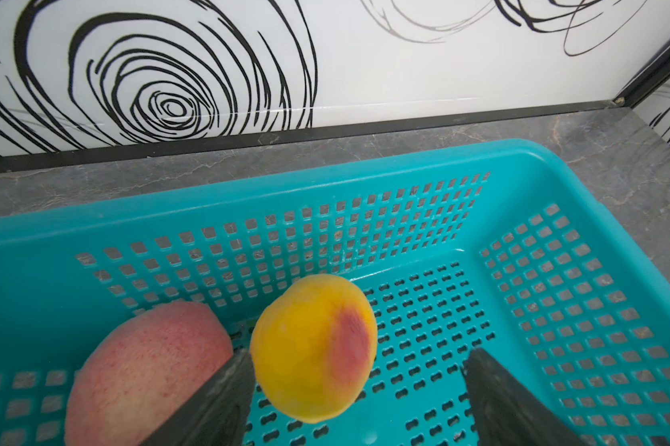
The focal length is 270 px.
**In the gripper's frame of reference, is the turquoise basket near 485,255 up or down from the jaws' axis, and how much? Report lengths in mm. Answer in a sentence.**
The gripper's vertical error to the turquoise basket near 485,255, expressed in its own frame, is 61 millimeters down.

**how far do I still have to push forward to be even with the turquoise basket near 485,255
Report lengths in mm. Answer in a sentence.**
The axial distance from the jaws to the turquoise basket is 144 millimeters.

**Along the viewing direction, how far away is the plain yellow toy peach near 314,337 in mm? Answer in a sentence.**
The distance from the camera to the plain yellow toy peach near 314,337 is 137 millimeters.

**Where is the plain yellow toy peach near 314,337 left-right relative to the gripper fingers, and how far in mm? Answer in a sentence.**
The lateral move that lines the hand up with the plain yellow toy peach near 314,337 is 22 millimeters left.

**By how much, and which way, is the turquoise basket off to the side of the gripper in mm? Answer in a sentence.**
The side offset from the fingertips to the turquoise basket works out to 119 millimeters right.

